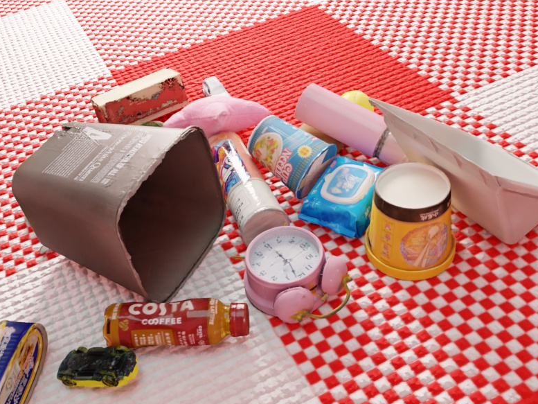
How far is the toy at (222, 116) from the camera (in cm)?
107.6
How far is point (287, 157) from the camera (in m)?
0.908
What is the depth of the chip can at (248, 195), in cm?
95.7
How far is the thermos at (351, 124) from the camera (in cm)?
100.7
